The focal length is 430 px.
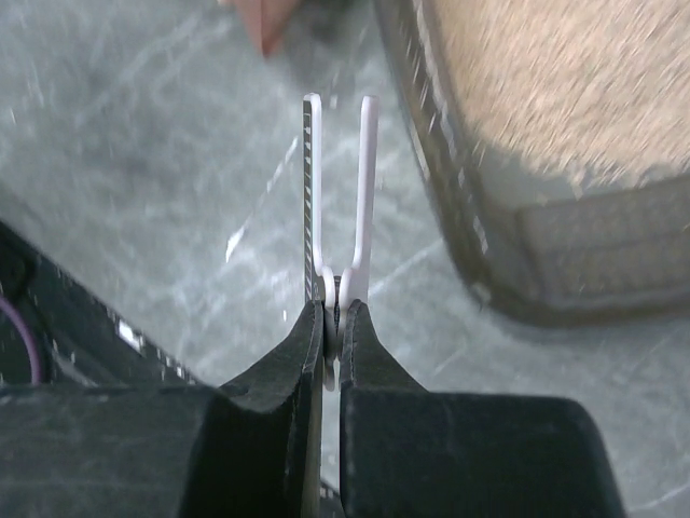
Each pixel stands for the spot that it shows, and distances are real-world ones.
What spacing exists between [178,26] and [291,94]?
0.414 feet

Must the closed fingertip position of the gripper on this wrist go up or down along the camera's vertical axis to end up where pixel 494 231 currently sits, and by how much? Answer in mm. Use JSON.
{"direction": "up", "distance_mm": 32}

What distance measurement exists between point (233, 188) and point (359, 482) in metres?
0.346

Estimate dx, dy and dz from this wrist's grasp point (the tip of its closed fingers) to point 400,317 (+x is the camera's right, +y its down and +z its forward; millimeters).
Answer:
(41, 28, 173)

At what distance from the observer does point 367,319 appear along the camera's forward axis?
0.122 meters

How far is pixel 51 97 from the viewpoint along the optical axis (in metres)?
0.394

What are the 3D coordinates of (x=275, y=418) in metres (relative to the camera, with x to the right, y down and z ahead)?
(-0.008, 0.017, 0.045)

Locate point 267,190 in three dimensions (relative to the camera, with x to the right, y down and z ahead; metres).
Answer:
(-0.070, -0.054, 0.347)

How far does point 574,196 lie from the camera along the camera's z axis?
0.967 ft

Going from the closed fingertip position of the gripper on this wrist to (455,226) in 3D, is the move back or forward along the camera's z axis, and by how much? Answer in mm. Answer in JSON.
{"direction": "forward", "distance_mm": 96}

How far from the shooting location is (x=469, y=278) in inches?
9.94

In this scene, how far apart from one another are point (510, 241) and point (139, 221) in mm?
309

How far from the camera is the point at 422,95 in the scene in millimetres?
245

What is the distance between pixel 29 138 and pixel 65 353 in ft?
0.675

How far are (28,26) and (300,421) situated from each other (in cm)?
51.5

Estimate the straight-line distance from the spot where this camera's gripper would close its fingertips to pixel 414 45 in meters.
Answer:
0.173

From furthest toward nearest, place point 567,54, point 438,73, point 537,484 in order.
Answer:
point 567,54 > point 438,73 > point 537,484

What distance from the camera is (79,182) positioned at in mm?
385

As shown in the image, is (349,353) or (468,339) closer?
(349,353)

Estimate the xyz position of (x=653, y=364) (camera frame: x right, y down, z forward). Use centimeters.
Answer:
(20.5, 7.3, 28.7)

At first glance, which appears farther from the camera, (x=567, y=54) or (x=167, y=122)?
(x=167, y=122)

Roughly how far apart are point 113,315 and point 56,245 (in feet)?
0.294

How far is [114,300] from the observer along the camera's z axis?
1.230 feet

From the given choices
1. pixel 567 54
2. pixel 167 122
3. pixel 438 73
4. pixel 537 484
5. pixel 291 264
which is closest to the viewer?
pixel 537 484

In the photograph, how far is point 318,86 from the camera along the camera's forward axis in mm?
340

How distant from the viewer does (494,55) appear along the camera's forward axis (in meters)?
0.299

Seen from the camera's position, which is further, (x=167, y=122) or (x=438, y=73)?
(x=167, y=122)
